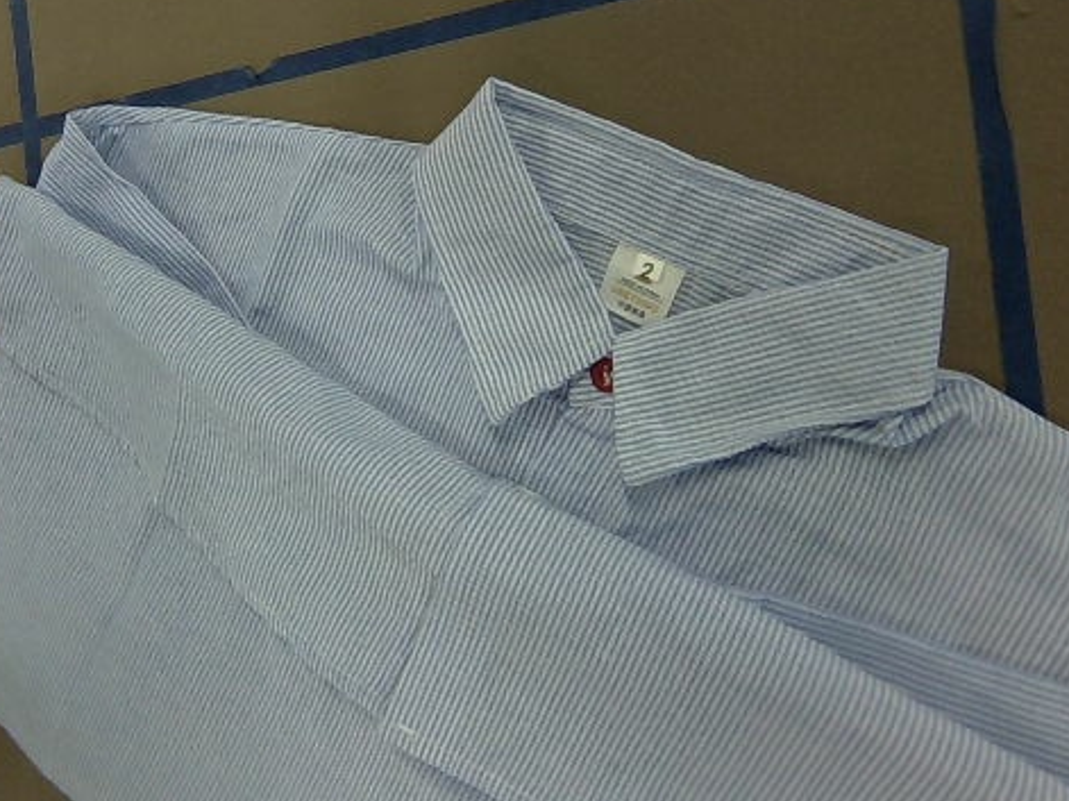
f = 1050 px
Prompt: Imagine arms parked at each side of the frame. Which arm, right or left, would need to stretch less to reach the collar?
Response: right

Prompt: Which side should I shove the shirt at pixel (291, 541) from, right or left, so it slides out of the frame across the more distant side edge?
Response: left

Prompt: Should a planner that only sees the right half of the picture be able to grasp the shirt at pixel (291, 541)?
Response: no

